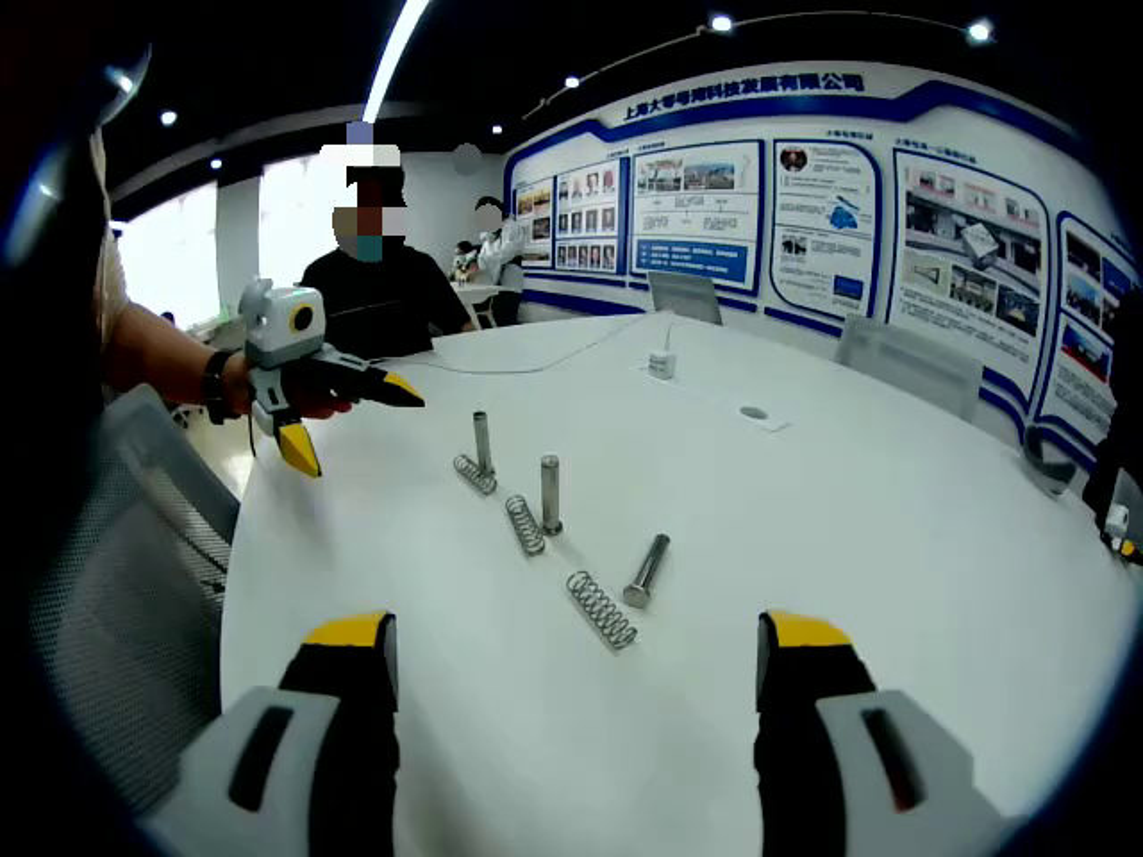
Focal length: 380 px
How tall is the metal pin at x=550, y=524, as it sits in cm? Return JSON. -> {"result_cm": 5.6}
